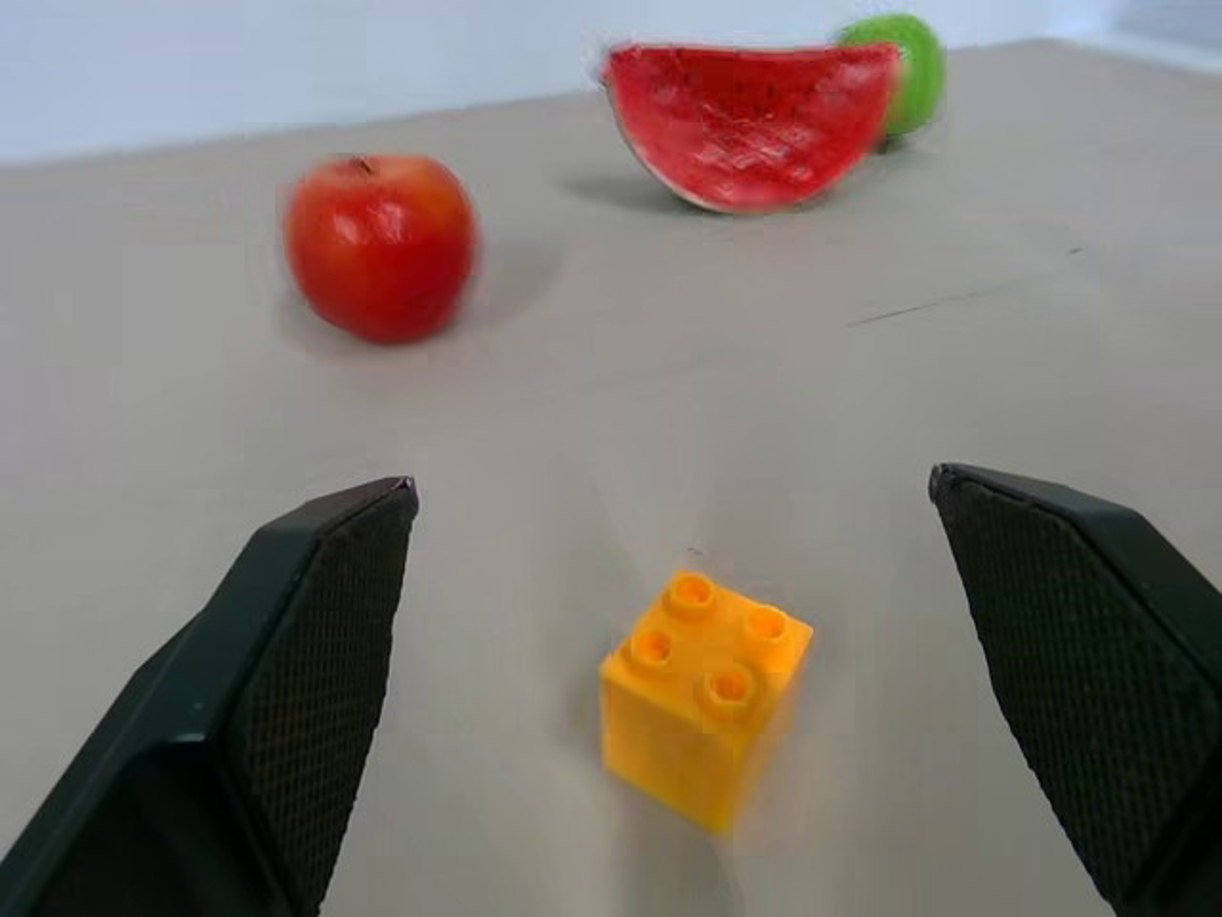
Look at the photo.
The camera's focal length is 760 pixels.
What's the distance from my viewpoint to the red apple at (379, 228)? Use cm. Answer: 25.7 cm.
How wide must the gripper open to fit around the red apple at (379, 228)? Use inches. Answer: 2.7 in.
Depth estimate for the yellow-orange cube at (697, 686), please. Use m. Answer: 0.135 m.
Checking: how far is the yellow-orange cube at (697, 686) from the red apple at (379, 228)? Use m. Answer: 0.195 m.
